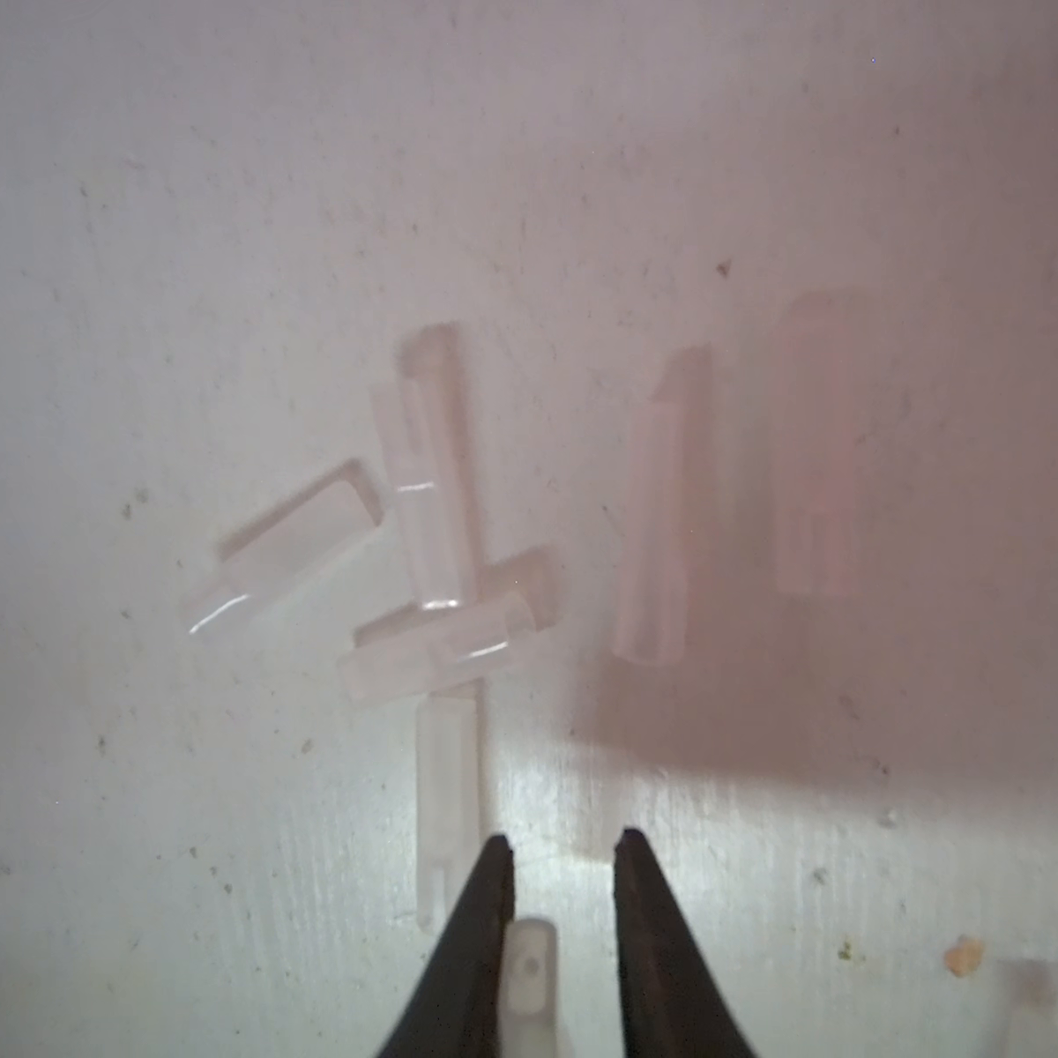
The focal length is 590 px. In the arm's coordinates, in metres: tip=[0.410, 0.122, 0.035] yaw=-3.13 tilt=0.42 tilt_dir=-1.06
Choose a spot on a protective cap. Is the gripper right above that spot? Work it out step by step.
Protective cap: at (531, 971)
Spot straight below the gripper: (599, 787)
Gap right in the picture ≈ 0.000 m
Gap up in the picture ≈ 0.005 m, after correcting for the viewing angle (in raw pixels, the point is below the landing spot)
Picture right, in the arm's axes = (cos(yaw), sin(yaw)) = (cos(-3.13), sin(-3.13)) = (-1.000, -0.012)
Picture up, in the arm's axes = (-sin(yaw), cos(yaw)) = (0.012, -1.000)
Move = gap right × picture right + gap up × picture up = 0.000 × (-1.000, -0.012) + 0.005 × (0.012, -1.000) = (0.000, -0.005) m
Goal = tip + move = (0.410, 0.122) + (0.000, -0.005) = (0.410, 0.117) m
Distance to move = √(0.000² + (-0.005)²) = 0.005 m
Lined up (within 0.02 m)? 0.005 < 0.02, so yes
